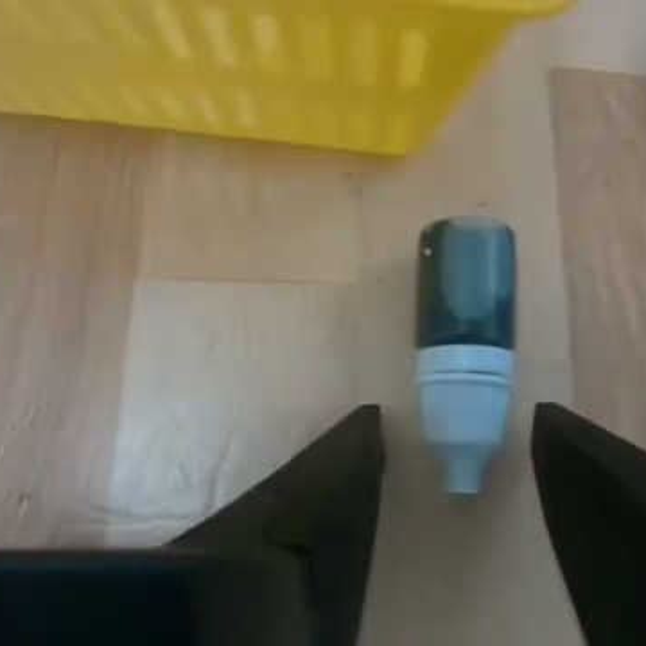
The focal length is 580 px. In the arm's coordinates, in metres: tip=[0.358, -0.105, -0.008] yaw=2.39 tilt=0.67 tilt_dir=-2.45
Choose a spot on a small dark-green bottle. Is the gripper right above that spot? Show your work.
Small dark-green bottle: pixel (467, 305)
Spot straight below the gripper: (463, 429)
Error right in the picture ≈ -0.001 m
Error up in the picture ≈ 0.021 m
Picture right, in the arm's axes = (cos(yaw), sin(yaw)) = (cos(2.39), sin(2.39)) = (-0.731, 0.683)
Picture up, in the arm's axes = (-sin(yaw), cos(yaw)) = (-0.683, -0.731)
Move = error right * picture right + error up * picture up = -0.001 * (-0.731, 0.683) + 0.021 * (-0.683, -0.731) = (-0.014, -0.016) m
Target = tip + move = (0.358, -0.105) + (-0.014, -0.016) = (0.344, -0.121) m
Length of the move = sqrt((-0.014)^2 + (-0.016)^2) = 0.021 m
Lined up (within 0.02 m)? 0.021 >= 0.02, so no
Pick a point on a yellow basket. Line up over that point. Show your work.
Yellow basket: pixel (191, 72)
Spot straight below the gripper: (463, 429)
Error right in the picture ≈ -0.049 m
Error up in the picture ≈ 0.054 m
Picture right, in the arm's axes = (cos(yaw), sin(yaw)) = (cos(2.39), sin(2.39)) = (-0.731, 0.683)
Picture up, in the arm's axes = (-sin(yaw), cos(yaw)) = (-0.683, -0.731)
Move = error right * picture right + error up * picture up = -0.049 * (-0.731, 0.683) + 0.054 * (-0.683, -0.731) = (-0.001, -0.073) m
Target = tip + move = (0.358, -0.105) + (-0.001, -0.073) = (0.357, -0.178) m
Length of the move = sqrt((-0.001)^2 + (-0.073)^2) = 0.073 m
Already lined up (within 0.02 m)? 0.073 >= 0.02, so no
